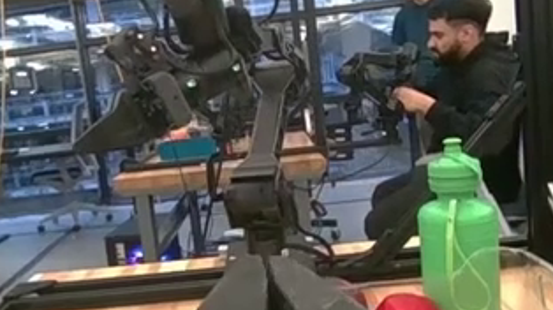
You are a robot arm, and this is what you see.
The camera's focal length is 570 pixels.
Q1. How far does pixel <367, 266> lie from the point of view of this shot?
A) 352.8 cm
B) 76.0 cm
C) 163.8 cm
A1. B

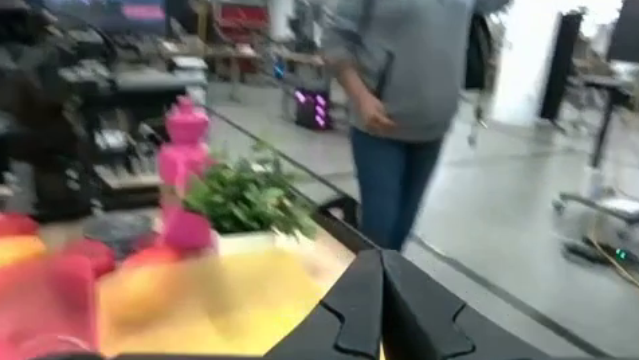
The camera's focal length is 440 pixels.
Q2. How far does pixel <179, 120> lie from the point of view of this shot?
A) 55.8 cm
B) 168.4 cm
C) 292.5 cm
D) 96.9 cm
A2. A

